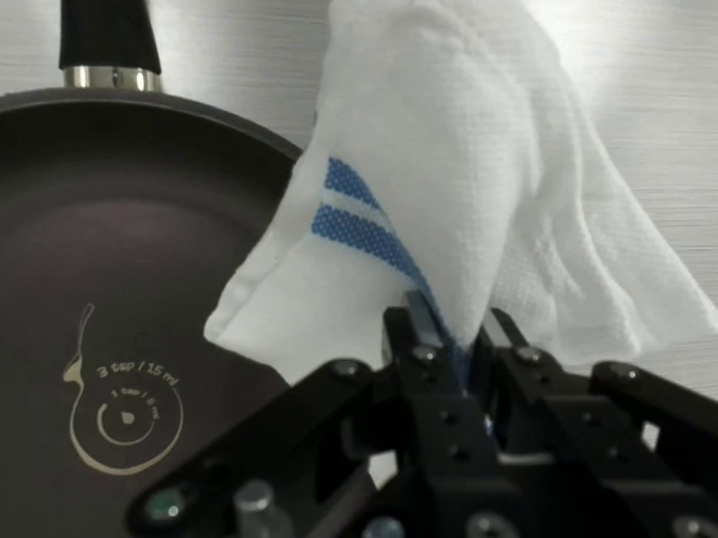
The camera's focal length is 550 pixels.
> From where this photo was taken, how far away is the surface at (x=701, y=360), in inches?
15.2 inches
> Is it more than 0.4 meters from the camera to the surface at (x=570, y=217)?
No
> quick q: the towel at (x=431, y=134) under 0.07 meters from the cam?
No
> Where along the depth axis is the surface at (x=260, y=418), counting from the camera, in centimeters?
10.2 centimeters
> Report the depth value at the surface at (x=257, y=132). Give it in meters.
0.247 meters
